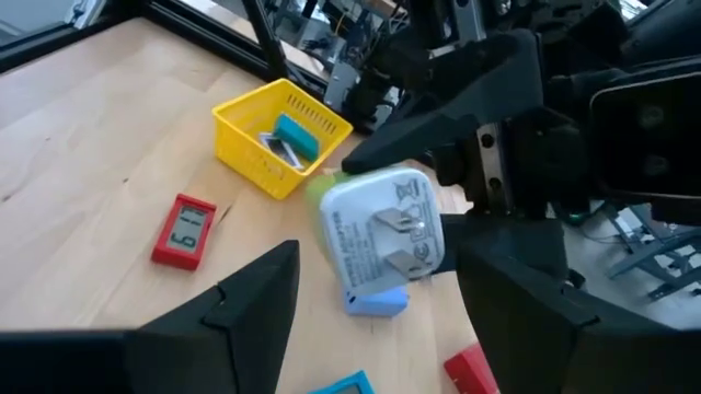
Question: For my lab report, what is the width of the white plug adapter, in centimetres? Return JSON.
Answer: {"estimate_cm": 3.4}

